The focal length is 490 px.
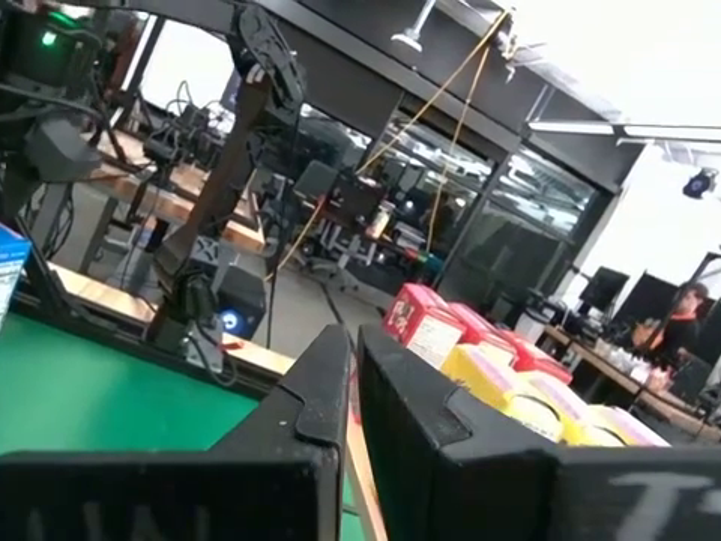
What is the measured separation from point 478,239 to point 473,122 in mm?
1127

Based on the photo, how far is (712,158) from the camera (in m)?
4.417

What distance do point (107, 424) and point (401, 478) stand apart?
49.5 centimetres

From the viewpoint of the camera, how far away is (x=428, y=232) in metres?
4.777

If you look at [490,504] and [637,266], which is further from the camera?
[637,266]

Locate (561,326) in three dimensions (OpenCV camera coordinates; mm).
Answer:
(1574, 445, 4007)

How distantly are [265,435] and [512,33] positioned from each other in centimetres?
443.4

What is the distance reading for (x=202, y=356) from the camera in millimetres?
652

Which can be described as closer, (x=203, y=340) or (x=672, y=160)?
(x=203, y=340)

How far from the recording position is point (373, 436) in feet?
0.293

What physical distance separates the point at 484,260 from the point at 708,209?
1.839 m

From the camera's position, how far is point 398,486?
7.5cm

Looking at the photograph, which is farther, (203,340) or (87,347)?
(203,340)

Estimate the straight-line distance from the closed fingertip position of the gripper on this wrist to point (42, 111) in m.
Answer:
0.442

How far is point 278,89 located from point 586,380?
370.4cm

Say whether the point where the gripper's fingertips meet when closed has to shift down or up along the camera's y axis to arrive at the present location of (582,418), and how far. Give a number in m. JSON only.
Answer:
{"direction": "down", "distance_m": 0.069}

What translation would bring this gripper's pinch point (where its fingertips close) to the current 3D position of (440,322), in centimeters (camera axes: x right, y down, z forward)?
(6.5, 2.5, 30.3)

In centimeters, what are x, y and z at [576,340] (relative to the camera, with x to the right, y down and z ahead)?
(156.1, 50.8, 370.1)

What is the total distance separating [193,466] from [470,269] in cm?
501.8

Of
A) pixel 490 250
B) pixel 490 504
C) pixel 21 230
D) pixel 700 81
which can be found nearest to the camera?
pixel 490 504

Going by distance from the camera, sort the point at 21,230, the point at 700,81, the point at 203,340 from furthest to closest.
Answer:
the point at 700,81
the point at 203,340
the point at 21,230

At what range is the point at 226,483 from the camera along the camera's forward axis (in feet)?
0.110

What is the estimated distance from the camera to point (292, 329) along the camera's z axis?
3303 mm

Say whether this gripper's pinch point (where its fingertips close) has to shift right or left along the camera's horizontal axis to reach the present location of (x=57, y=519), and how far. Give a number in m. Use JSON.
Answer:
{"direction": "left", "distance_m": 0.022}

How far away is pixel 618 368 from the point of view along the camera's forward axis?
3277 mm

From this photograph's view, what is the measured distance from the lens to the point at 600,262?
4829 mm

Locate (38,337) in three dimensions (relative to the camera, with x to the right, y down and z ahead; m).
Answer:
(-0.380, 0.079, 0.542)
